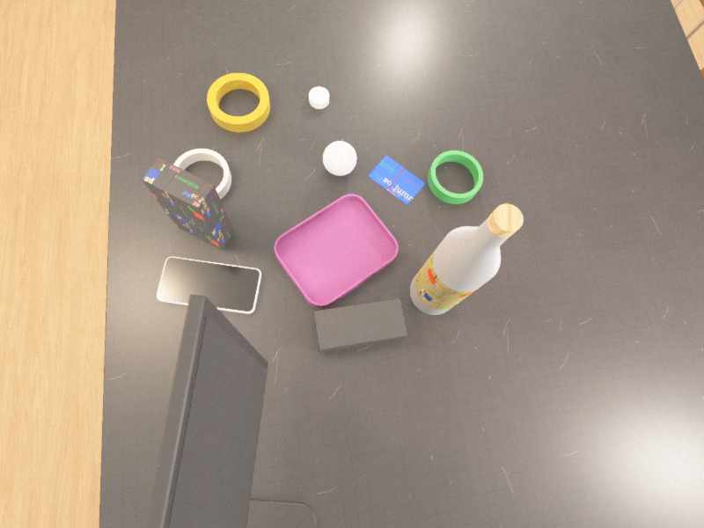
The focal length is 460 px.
The bottle at (464,261) and the cap at (319,98): distance?
A: 452 millimeters B: 300 millimeters
A
depth of the bottle at (464,261)
A: 531 millimeters B: 111 millimeters C: 243 millimeters D: 51 millimeters
A
Estimate the distance that separates the spot at (96,255) and the box at (359,325).
A: 707 millimeters B: 497 millimeters C: 350 millimeters D: 1004 millimeters
D
So how far away from us is the spot at (80,384) in this picture?
A: 637 millimeters B: 2346 millimeters C: 1223 millimeters
C
